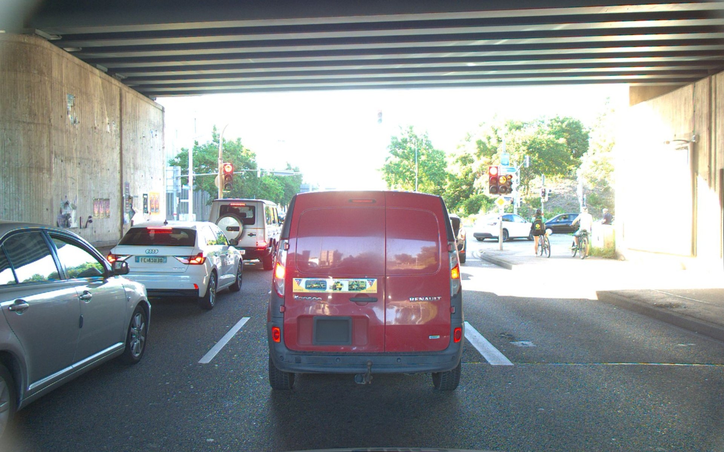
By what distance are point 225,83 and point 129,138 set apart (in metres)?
3.30

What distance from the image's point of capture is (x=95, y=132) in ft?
48.0

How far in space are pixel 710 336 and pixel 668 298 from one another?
2.60m

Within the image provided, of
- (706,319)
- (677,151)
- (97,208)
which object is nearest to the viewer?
(706,319)

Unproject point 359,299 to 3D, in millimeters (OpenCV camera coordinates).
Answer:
(-72, 605, 5031)

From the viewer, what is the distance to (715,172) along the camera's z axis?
47.9 feet

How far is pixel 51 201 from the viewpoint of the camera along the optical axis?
12500mm

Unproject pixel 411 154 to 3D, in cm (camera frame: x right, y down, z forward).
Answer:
(511, -759, 7096)

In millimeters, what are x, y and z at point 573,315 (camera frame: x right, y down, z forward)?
(3337, 1445, 9877)

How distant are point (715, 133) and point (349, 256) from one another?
13007 mm

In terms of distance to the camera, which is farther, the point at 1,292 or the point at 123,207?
the point at 123,207

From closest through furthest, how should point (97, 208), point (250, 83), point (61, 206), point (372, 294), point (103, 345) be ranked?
point (372, 294)
point (103, 345)
point (61, 206)
point (97, 208)
point (250, 83)

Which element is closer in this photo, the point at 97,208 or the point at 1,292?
the point at 1,292

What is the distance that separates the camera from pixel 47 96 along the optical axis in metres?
12.4

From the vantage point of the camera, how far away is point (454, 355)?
5.10 meters

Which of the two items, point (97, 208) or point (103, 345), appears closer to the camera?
point (103, 345)

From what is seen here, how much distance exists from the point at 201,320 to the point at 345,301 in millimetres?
4805

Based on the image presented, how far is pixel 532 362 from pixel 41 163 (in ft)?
34.0

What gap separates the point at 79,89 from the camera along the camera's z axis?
13875 millimetres

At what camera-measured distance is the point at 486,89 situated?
61.3 ft

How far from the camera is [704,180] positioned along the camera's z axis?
15.0 metres

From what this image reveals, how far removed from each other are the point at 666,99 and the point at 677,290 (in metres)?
7.08

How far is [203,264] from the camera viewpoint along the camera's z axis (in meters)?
9.79
